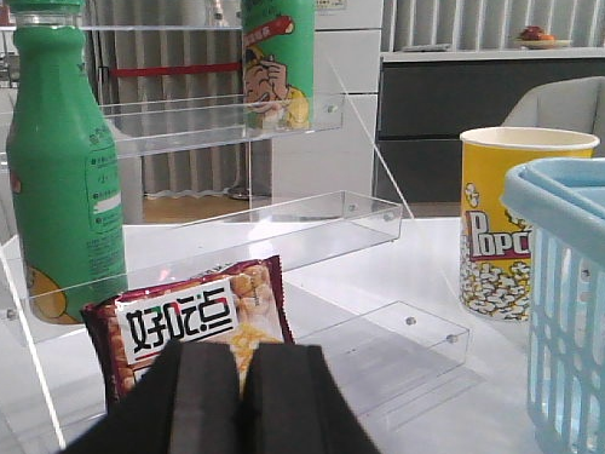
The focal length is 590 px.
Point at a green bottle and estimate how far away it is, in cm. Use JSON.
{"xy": [62, 153], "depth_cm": 34.7}
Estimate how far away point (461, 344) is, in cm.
54.9
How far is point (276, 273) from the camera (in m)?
0.418
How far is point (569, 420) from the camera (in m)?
0.363
